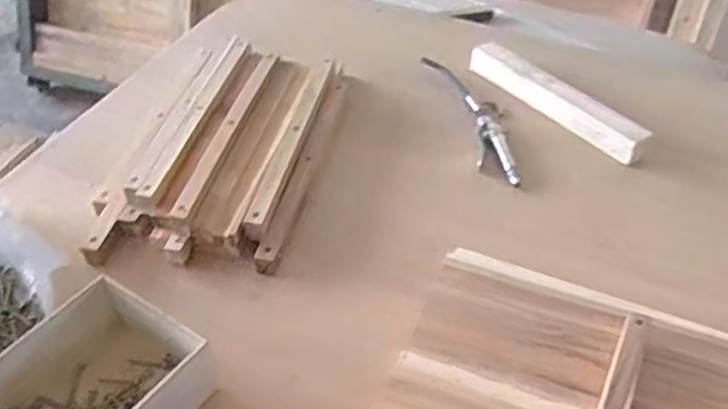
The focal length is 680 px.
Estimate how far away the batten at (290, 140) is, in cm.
82.0
